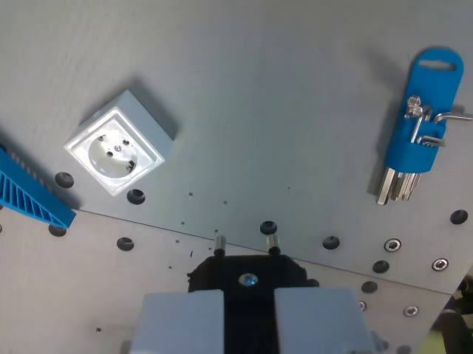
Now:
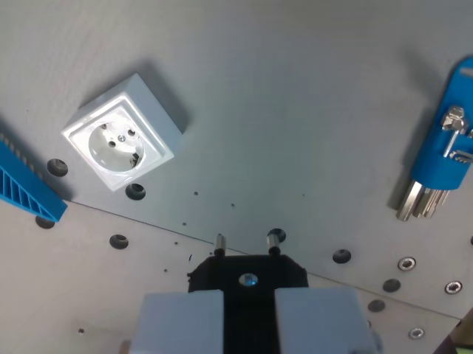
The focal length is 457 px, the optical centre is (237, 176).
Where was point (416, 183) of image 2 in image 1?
[390, 169]
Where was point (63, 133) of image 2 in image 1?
[66, 147]
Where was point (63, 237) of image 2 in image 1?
[75, 243]
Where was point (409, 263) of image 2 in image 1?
[395, 244]
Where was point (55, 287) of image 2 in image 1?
[70, 290]
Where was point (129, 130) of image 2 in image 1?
[124, 140]
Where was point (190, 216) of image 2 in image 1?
[187, 215]
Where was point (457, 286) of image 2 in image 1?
[444, 263]
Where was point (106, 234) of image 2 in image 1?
[113, 237]
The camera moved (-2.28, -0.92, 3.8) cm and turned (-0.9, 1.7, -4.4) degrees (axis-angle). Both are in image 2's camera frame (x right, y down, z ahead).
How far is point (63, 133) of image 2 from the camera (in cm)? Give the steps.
In image 1: (66, 147)
Lens distortion: small
Corrected for the turn = (66, 147) rotated by (0.9, -1.7, 4.4) degrees = (53, 126)
Disparity in x = 53 - 63 = -10 px
Pixels from centre = 53 - 237 = -184 px
Depth = (focal length * move right - pixels from centre * move ahead) / disparity = (457 * (-2.28) - (-184) * 3.8) / (-10) = (-1041.96 - (-699.2)) / (-10) = -342.76 / (-10) = 34.3 cm
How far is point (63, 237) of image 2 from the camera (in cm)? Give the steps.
In image 1: (75, 243)
Lens distortion: small
Corrected for the turn = (75, 243) rotated by (0.9, -1.7, 4.4) degrees = (55, 223)
Disparity in y = 223 - 237 = -14 px
Pixels from centre = 223 - 176 = 47 px
Depth = (focal length * move down - pixels from centre * move ahead) / disparity = (457 * (-0.92) - 47 * 3.8) / (-14) = (-420.44 - 178.6) / (-14) = -599.04 / (-14) = 42.8 cm
